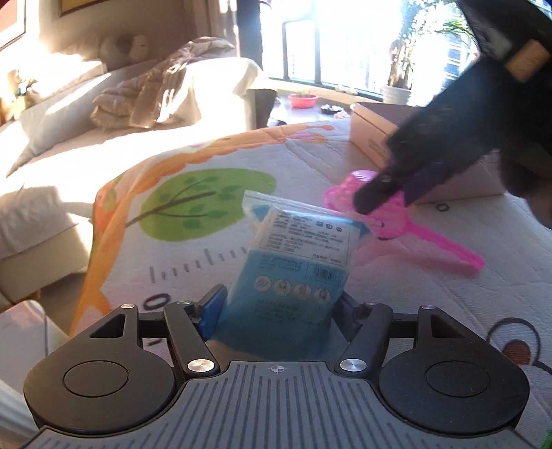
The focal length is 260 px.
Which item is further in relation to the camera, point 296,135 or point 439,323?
point 296,135

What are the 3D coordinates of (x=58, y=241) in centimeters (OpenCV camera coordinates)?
(-78.9, 4.9, 68.7)

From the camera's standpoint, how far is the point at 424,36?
1.40 m

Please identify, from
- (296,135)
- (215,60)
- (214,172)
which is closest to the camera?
(214,172)

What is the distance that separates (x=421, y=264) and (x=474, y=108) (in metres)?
0.14

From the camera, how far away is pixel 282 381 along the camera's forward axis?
55mm

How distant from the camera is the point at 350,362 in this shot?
62 mm

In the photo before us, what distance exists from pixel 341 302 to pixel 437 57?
2459 mm

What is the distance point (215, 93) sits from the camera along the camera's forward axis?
780mm

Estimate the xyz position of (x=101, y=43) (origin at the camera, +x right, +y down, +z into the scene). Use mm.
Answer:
(-954, -1010, 883)

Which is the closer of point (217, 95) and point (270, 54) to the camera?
point (217, 95)

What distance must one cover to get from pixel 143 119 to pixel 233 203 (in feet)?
2.38

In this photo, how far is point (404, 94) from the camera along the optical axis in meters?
1.66

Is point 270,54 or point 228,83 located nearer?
point 228,83

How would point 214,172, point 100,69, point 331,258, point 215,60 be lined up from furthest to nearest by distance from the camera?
point 100,69, point 215,60, point 214,172, point 331,258

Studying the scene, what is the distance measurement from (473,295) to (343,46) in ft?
10.49

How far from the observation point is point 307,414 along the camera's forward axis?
4.4 centimetres

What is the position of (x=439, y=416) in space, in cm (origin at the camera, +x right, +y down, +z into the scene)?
(3.5, 4.1, 3.6)

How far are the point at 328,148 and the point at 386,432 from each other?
0.38m

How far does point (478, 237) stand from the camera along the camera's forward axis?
0.694 feet

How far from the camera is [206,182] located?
308mm

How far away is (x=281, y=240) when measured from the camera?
128 mm
